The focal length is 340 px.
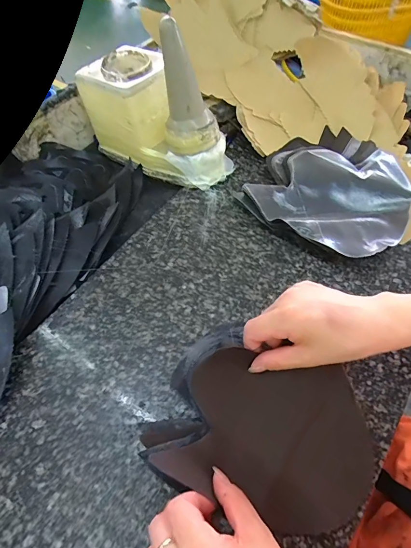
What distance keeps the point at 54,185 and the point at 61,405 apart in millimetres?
281

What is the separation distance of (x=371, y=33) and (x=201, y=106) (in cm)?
198.8

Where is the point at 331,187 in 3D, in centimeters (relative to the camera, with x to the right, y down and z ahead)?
(15.3, -10.5, 41.6)

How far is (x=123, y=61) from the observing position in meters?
0.456

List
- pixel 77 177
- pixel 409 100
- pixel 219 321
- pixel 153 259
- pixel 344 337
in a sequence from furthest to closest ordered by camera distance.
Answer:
1. pixel 409 100
2. pixel 77 177
3. pixel 153 259
4. pixel 219 321
5. pixel 344 337

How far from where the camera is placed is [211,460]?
29.0 cm

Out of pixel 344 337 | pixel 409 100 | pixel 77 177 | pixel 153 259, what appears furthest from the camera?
pixel 409 100

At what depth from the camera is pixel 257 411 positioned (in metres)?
0.308

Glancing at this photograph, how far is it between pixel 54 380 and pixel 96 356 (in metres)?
0.045

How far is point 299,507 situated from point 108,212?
380 millimetres

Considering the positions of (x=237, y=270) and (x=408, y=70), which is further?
(x=408, y=70)

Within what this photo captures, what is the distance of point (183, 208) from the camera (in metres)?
0.454

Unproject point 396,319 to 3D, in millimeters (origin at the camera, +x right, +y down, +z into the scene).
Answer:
(159, 38, 284)

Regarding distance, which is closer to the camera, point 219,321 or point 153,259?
point 219,321

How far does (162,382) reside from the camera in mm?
337

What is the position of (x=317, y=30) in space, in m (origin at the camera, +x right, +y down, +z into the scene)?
(0.163, -0.355, 0.499)

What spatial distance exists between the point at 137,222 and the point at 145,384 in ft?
0.750

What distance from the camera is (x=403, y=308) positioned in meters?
0.290

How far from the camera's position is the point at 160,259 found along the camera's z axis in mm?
413

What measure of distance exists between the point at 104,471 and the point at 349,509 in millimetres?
207

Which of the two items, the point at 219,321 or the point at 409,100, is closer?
the point at 219,321

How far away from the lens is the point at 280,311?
289mm

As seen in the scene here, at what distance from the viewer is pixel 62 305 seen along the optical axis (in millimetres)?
385
